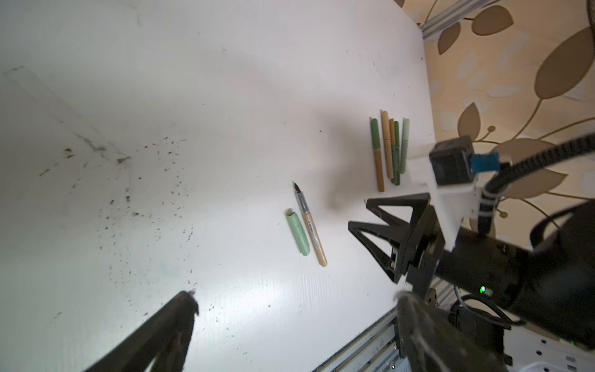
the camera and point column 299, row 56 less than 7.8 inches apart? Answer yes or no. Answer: No.
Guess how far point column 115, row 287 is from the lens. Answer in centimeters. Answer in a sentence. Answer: In this image, the depth of point column 115, row 287 is roughly 17.0 centimeters.
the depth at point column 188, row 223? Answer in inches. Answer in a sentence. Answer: The distance from the camera to point column 188, row 223 is 8.2 inches.
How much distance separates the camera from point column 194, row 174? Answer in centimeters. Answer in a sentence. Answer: Point column 194, row 174 lies at roughly 21.5 centimeters from the camera.
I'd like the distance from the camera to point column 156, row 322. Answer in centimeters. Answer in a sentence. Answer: Relative to the camera, point column 156, row 322 sits at a depth of 7.3 centimeters.
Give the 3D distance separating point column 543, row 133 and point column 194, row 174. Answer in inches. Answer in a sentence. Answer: As the crow flies, point column 543, row 133 to point column 194, row 174 is 31.7 inches.
